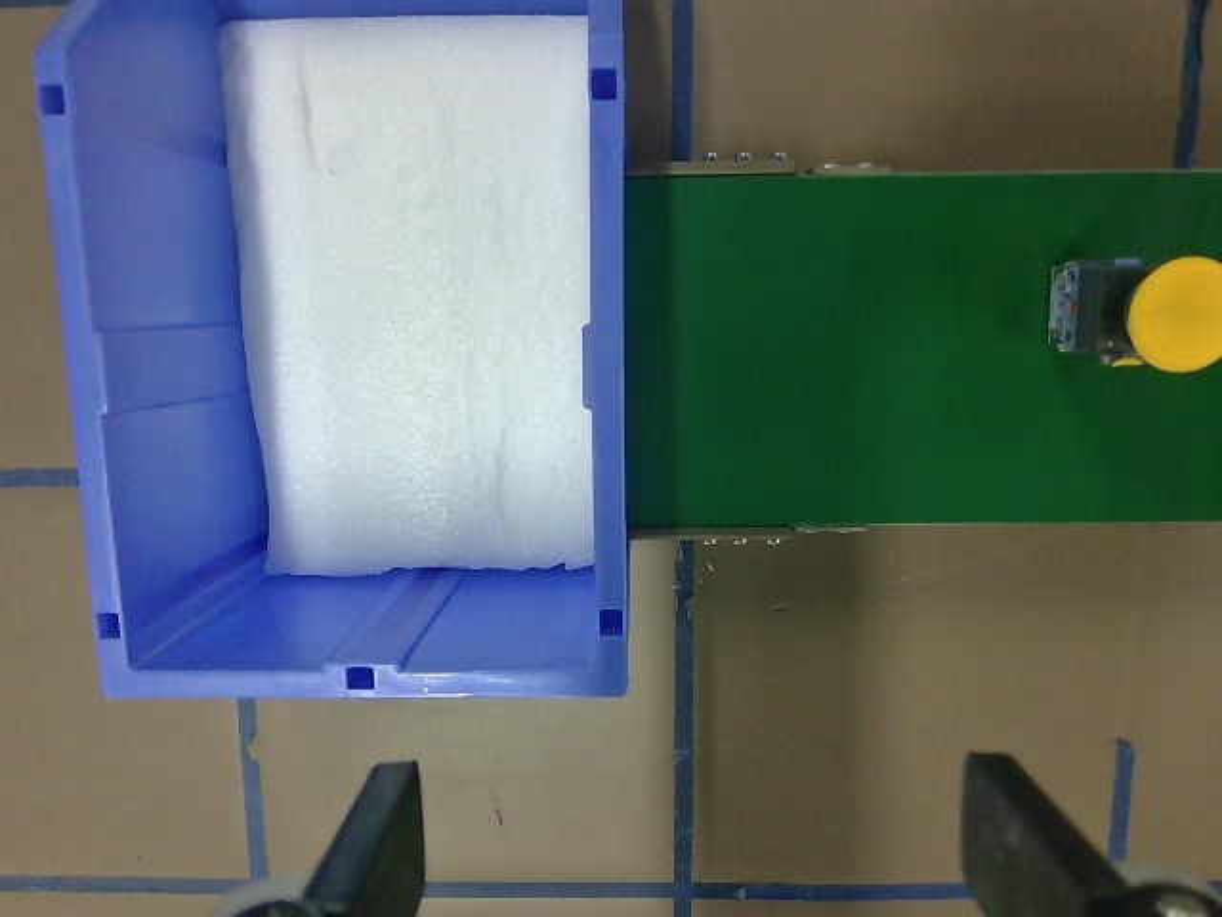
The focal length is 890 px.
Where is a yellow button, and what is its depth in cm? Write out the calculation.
Location: (1177, 300)
Opposite edges: (1174, 260), (1174, 371)
Apparent span = 371 - 260 = 111 px
True span ≈ 3.8 cm
Distance = focal length · true span / apparent span = 890 · 3.8 / 111 = 30.5 cm
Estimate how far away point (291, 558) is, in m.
0.44
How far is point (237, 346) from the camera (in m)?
0.42
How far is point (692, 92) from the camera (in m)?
0.43
